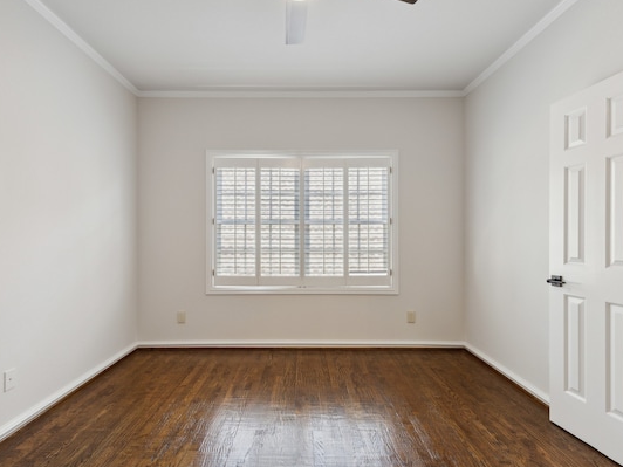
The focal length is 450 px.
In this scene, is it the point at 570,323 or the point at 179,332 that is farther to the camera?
the point at 179,332

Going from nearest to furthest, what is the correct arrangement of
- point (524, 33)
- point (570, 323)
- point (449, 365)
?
point (570, 323), point (524, 33), point (449, 365)

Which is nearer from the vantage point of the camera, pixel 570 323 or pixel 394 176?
pixel 570 323

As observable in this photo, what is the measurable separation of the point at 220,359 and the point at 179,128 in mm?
2444

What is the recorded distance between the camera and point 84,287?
363 centimetres

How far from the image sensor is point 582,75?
2.88 m

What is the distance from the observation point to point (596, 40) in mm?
2741

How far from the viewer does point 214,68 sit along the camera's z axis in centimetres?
410

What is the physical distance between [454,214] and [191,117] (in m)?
2.99

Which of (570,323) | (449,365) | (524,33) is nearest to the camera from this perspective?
(570,323)

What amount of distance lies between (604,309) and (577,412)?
2.18 feet

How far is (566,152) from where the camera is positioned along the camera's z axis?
9.11 ft

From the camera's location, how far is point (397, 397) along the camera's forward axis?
11.0ft

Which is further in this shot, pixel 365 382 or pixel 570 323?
pixel 365 382

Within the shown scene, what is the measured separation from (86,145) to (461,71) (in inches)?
134

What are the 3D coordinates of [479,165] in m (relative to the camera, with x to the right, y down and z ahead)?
(1.64, -0.66, 4.47)

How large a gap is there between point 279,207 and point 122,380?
2.24 meters

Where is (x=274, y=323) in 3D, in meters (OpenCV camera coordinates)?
(-0.40, 0.96, 4.82)

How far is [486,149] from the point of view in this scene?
170 inches

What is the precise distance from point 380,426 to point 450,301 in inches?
92.4

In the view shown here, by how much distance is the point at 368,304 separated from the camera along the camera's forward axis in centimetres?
484

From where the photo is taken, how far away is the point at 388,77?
4.39 m

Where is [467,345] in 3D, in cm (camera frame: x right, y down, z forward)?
(163, 117, 476)
